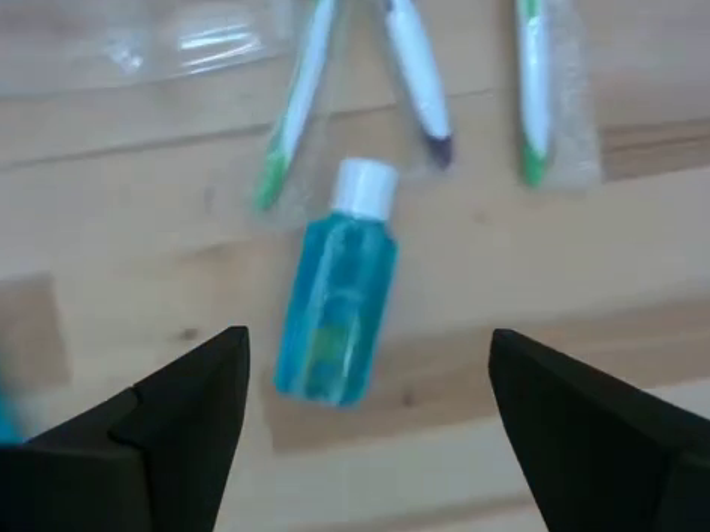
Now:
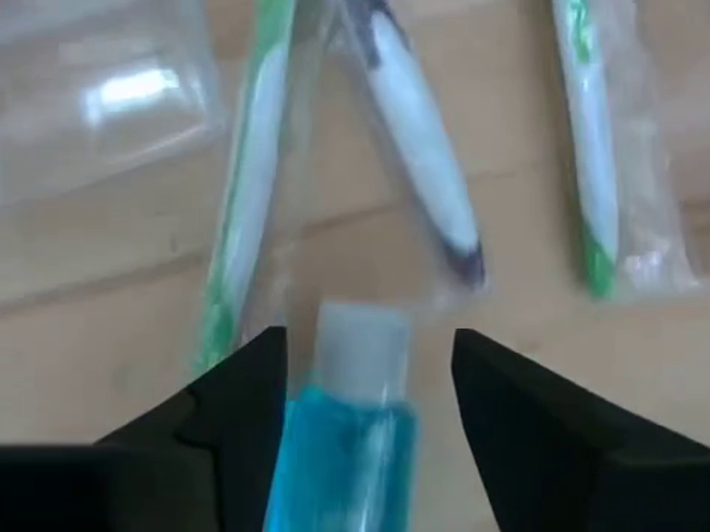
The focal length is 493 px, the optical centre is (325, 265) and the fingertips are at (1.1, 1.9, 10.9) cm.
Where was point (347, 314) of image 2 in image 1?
[357, 164]
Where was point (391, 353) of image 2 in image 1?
[384, 189]
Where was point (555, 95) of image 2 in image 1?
[511, 40]
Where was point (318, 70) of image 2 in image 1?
[353, 10]
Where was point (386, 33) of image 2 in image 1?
out of view
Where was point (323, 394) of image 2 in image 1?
[336, 212]
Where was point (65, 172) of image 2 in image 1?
[195, 59]
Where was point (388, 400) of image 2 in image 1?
[378, 218]
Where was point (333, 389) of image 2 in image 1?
[342, 208]
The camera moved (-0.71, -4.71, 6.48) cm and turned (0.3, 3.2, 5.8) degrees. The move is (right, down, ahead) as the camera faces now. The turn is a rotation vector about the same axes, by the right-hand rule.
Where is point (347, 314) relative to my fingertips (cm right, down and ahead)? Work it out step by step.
Match in image 1: (357, 164)
Lens distortion: small
With the camera's turn undone = (357, 164) rotated by (-0.3, -3.2, -5.8) degrees = (319, 166)
Shift in y = 166 - 314 = -148 px
Pixels from centre = 166 - 265 = -99 px
Depth = (focal length * move down - pixels from centre * move ahead) / shift = (493 * (-4.71) - (-99) * 6.48) / (-148) = (-2322.03 - (-641.52)) / (-148) = -1680.51 / (-148) = 11.4 cm
Right of the camera = (x - centre x) * depth / focal length = (347 - 325) * 11.4 / 493 = 0.5 cm
Down from the camera = (y - centre y) * depth / focal length = (314 - 265) * 11.4 / 493 = 1.1 cm
Offset = (right, down, depth) - fingertips = (0.5, 1.1, 11.4) - (1.1, 1.9, 10.9) = (-0.6, -0.8, 0.5) cm
Between the fingers? maybe
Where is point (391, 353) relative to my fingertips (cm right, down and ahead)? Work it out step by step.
Match in image 1: (384, 189)
Lens distortion: small
With the camera's turn undone = (384, 189) rotated by (-0.3, -3.2, -5.8) degrees = (348, 188)
Shift in y = 188 - 353 = -165 px
Pixels from centre = 188 - 265 = -77 px
Depth = (focal length * move down - pixels from centre * move ahead) / shift = (493 * (-4.71) - (-77) * 6.48) / (-165) = (-2322.03 - (-498.96)) / (-165) = -1823.07 / (-165) = 11.0 cm
Right of the camera = (x - centre x) * depth / focal length = (391 - 325) * 11.0 / 493 = 1.5 cm
Down from the camera = (y - centre y) * depth / focal length = (353 - 265) * 11.0 / 493 = 2.0 cm
Offset = (right, down, depth) - fingertips = (1.5, 2.0, 11.0) - (1.1, 1.9, 10.9) = (0.4, 0.1, 0.1) cm
Between the fingers? yes
